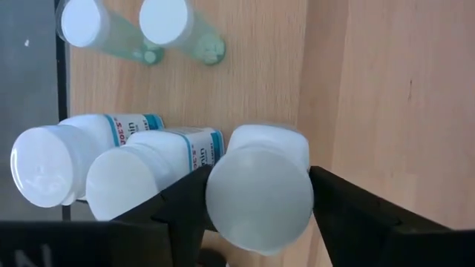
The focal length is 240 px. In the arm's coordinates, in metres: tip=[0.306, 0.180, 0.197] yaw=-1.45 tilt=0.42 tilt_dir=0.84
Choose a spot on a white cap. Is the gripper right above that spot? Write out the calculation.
White cap: pixel (258, 194)
Going straight down, the gripper lands at: (261, 177)
Offset right in the image ≈ 0.004 m
Offset up in the image ≈ -0.001 m
Image right, in the arm's axes = (cos(yaw), sin(yaw)) = (cos(-1.45), sin(-1.45)) = (0.121, -0.993)
Image up, in the arm's axes = (-sin(yaw), cos(yaw)) = (0.993, 0.121)
Move = offset right × image right + offset up × image up = 0.004 × (0.121, -0.993) + (-0.001) × (0.993, 0.121) = (-0.001, -0.004) m
Goal = tip + move = (0.306, 0.180) + (-0.001, -0.004) = (0.305, 0.176) m
Distance to move = √((-0.001)² + (-0.004)²) = 0.004 m
Lined up (within 0.02 m)? 0.004 < 0.02, so yes
